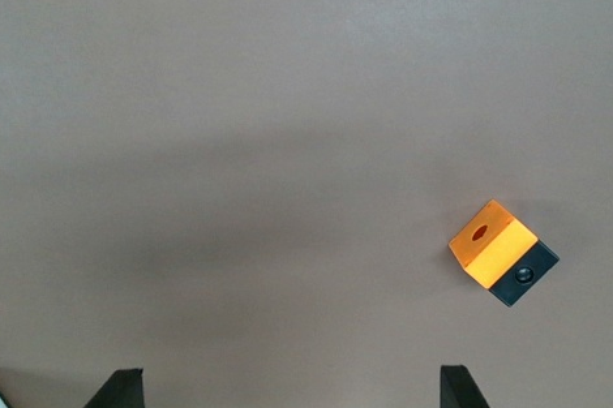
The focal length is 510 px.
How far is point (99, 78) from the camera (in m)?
0.533
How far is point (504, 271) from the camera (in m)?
0.501
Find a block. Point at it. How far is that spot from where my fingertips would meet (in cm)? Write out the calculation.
Where the fingertips would meet: at (292, 375), depth ~ 16.4 cm
Block: at (494, 248), depth ~ 49.7 cm
Ahead = object depth - fingertip depth = 49.7 - 16.4 = 33.3 cm
Right of the fingertips ~ 17.8 cm
Down from the fingertips ~ -0.4 cm
Straight-line distance = sqrt(ahead**2 + right**2 + down**2) = sqrt(33.3**2 + 17.8**2 + (-0.4)**2) = 37.8 cm
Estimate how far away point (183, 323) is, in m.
0.604
